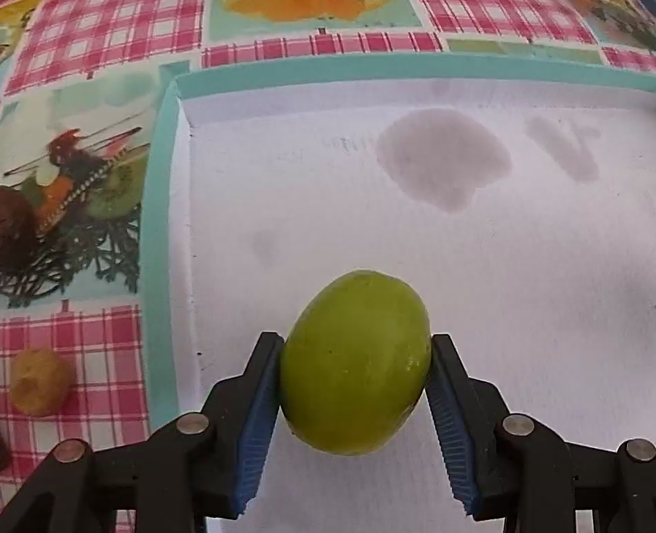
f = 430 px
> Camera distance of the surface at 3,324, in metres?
Around 0.137 m.
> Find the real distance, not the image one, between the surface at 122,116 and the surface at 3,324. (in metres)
Looks like 0.107 m.
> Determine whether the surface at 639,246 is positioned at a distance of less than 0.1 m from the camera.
No
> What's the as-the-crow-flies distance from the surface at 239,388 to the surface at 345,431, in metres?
Roughly 0.027 m.
